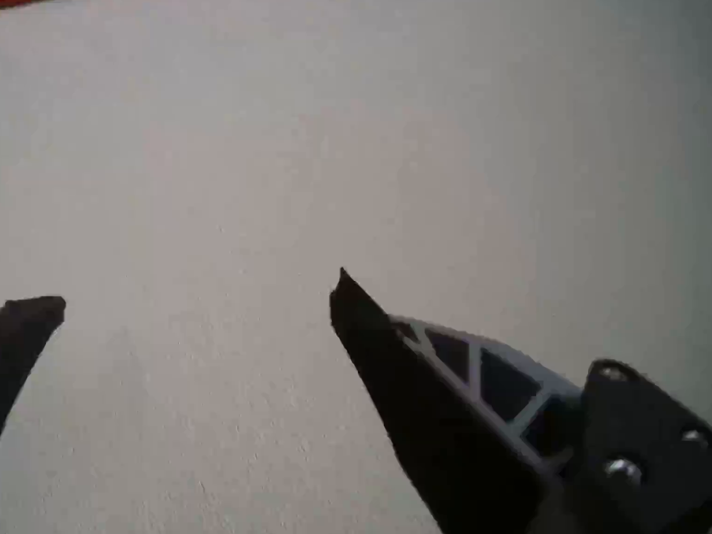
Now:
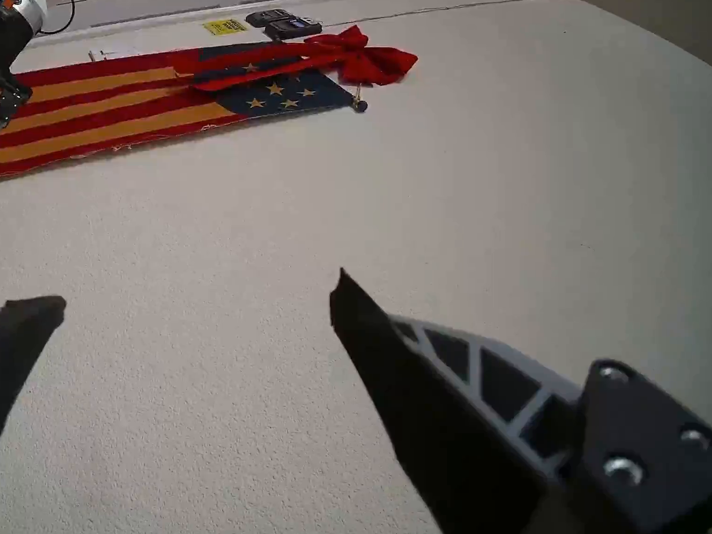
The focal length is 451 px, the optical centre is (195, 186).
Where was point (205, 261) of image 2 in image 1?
[194, 80]
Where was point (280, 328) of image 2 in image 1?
[256, 138]
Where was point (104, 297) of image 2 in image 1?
[95, 106]
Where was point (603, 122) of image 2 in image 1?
[619, 1]
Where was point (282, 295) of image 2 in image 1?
[264, 111]
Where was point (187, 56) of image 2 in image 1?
out of view
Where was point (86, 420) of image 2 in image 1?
[70, 201]
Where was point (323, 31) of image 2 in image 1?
out of view
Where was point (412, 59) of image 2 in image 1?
out of view
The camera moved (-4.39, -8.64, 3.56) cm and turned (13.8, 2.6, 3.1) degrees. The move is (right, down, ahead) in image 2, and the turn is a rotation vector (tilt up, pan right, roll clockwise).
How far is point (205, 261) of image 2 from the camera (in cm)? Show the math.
Same point in image 1: (194, 80)
Lens distortion: small
Without the rotation = (194, 80) rotated by (-13.8, -2.6, -3.1) degrees = (171, 191)
Parallax in y = 191 - 261 = -70 px
Pixels from centre = 191 - 186 = 5 px
Depth = (focal length * move down - pixels from centre * move ahead) / parallax = (451 * (-8.64) - 5 * 3.56) / (-70) = (-3896.64 - 17.8) / (-70) = -3914.44 / (-70) = 55.9 cm
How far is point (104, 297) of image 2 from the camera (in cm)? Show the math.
Same point in image 1: (95, 106)
Lens distortion: small
Without the rotation = (95, 106) rotated by (-13.8, -2.6, -3.1) degrees = (73, 221)
Parallax in y = 221 - 297 = -76 px
Pixels from centre = 221 - 186 = 35 px
Depth = (focal length * move down - pixels from centre * move ahead) / parallax = (451 * (-8.64) - 35 * 3.56) / (-76) = (-3896.64 - 124.6) / (-76) = -4021.24 / (-76) = 52.9 cm
